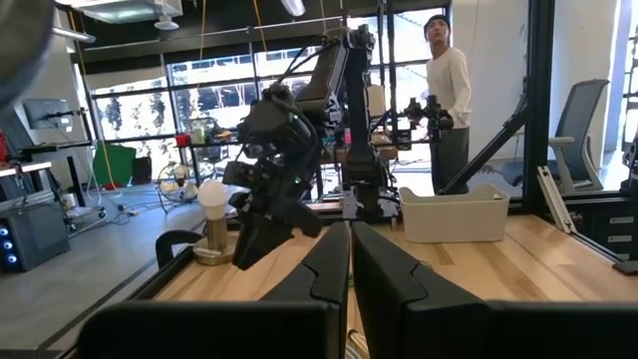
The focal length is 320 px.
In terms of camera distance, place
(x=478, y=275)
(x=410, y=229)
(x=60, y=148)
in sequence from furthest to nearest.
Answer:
(x=60, y=148) → (x=410, y=229) → (x=478, y=275)

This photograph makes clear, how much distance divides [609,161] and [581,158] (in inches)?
69.24

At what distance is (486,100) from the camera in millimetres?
3520

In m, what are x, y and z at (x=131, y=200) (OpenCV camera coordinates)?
(-2.637, 0.250, 4.455)

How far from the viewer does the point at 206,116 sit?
4.382 meters

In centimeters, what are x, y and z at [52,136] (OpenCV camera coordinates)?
(-297.2, -51.7, 353.3)

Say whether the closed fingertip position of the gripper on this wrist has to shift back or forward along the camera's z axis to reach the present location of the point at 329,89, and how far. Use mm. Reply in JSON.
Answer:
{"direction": "forward", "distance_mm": 395}

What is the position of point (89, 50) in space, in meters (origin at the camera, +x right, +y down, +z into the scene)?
(-3.183, -1.819, 4.386)

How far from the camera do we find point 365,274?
0.275 feet

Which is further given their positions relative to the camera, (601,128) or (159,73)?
(159,73)

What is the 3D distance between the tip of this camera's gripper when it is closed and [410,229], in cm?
54.3

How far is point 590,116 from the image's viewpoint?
1.969 m

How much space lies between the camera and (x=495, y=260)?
0.532 m

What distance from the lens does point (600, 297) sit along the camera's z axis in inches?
16.33

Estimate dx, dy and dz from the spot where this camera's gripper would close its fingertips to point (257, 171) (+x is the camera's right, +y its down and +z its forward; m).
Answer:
(-0.091, -0.034, 0.302)

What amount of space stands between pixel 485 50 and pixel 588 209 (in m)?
3.386

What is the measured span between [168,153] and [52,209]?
1.637 meters

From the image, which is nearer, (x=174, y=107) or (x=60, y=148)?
(x=60, y=148)

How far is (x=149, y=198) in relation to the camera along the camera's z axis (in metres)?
4.450

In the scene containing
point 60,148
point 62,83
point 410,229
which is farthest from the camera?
point 62,83

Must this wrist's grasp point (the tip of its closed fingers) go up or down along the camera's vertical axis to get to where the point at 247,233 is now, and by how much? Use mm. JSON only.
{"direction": "down", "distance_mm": 51}

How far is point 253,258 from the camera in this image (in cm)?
42.3

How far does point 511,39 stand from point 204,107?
12.426 ft

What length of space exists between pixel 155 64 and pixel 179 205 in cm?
196.0

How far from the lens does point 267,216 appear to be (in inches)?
16.31

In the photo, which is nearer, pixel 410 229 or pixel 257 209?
pixel 257 209

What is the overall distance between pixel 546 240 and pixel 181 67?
4.725 metres
